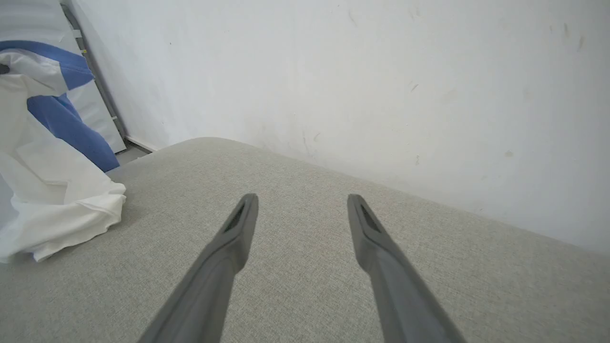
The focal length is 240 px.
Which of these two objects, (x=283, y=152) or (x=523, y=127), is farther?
(x=283, y=152)

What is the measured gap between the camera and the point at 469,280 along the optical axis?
21.1 centimetres

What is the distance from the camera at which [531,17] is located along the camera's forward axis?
262mm

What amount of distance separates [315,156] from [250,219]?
0.510m

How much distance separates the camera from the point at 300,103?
1.807 feet

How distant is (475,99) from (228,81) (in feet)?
1.948

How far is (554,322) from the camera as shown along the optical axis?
0.573 feet

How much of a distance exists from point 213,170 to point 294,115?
25.4 centimetres

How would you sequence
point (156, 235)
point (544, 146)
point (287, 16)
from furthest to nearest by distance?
1. point (287, 16)
2. point (544, 146)
3. point (156, 235)

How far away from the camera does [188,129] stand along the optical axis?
974mm

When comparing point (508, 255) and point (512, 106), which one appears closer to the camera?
point (508, 255)

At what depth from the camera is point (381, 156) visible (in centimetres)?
48.5

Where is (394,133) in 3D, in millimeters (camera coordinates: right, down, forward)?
(175, -71, 443)

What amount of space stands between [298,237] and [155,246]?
16.1 centimetres

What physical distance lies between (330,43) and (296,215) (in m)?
0.333

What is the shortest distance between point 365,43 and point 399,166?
238mm

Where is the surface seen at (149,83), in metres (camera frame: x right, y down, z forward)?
(-0.657, -0.381, 0.999)

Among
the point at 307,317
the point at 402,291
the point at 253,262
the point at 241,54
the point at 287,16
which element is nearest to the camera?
the point at 402,291

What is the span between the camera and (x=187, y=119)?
94.2 cm

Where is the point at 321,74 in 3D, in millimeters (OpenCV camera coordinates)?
(40, -198, 479)

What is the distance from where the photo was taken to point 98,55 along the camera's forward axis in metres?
1.254

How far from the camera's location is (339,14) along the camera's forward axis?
401mm

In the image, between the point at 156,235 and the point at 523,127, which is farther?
the point at 523,127
